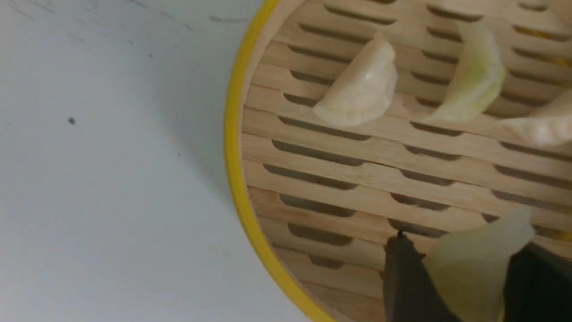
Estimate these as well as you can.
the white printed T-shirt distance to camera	No white printed T-shirt in this image.
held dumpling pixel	<480, 273>
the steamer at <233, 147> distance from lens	187 millimeters.
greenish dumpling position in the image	<474, 81>
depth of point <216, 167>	248 millimeters.
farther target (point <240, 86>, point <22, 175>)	Point <22, 175>.
